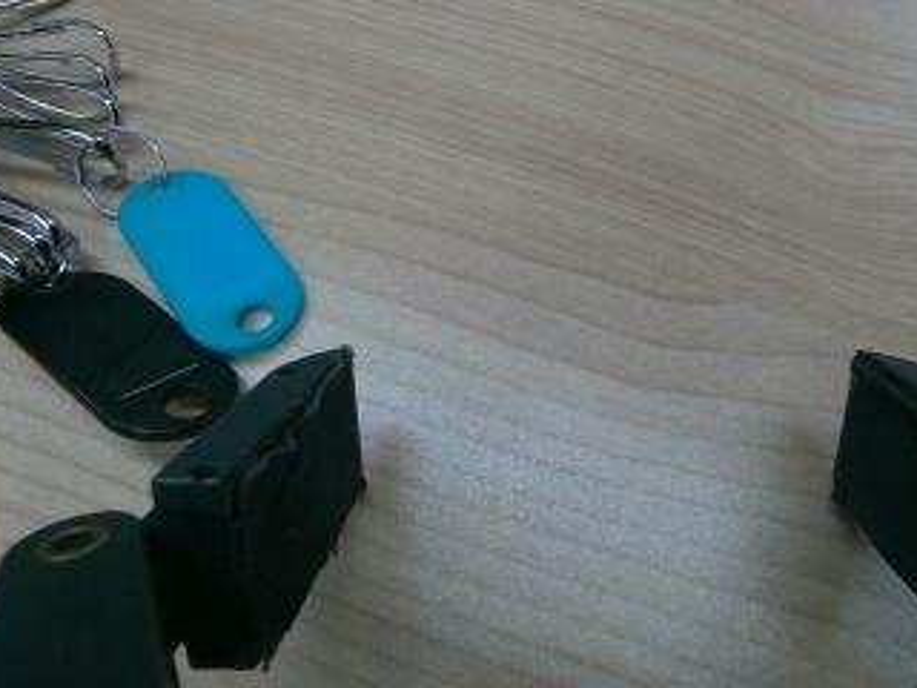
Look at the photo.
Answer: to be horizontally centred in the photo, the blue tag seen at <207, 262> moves right.
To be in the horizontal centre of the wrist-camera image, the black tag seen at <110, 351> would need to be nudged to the right.
